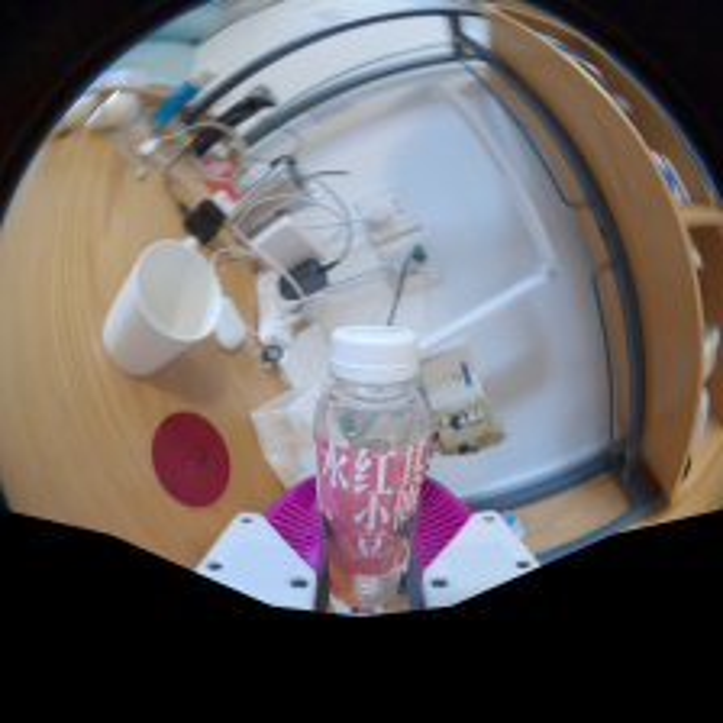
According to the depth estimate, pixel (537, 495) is 402mm from the camera.
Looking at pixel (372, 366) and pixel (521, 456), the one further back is pixel (521, 456).
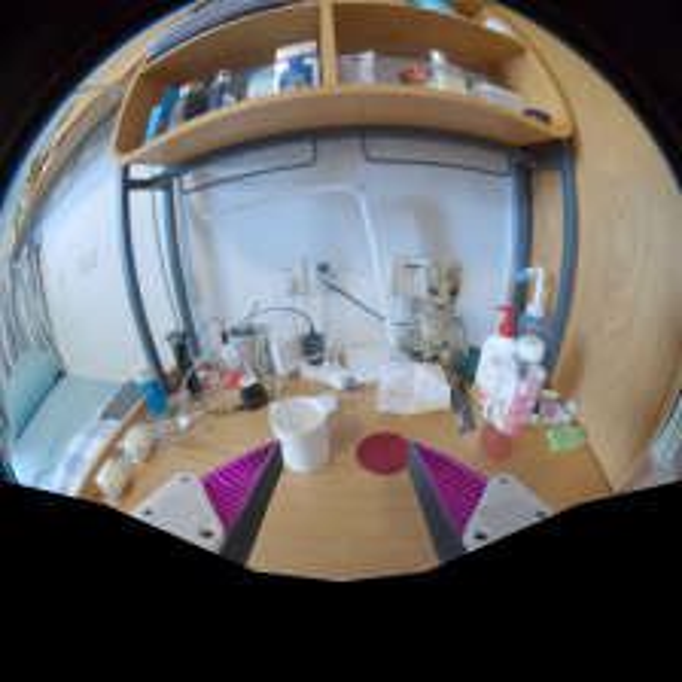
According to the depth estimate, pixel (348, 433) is 419mm from the camera.
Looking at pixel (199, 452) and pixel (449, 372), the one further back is pixel (449, 372).
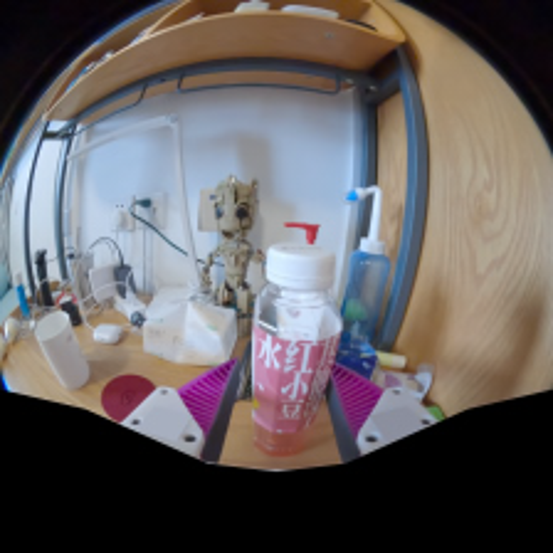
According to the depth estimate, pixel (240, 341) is 327mm from the camera.
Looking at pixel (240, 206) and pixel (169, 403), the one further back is pixel (240, 206).
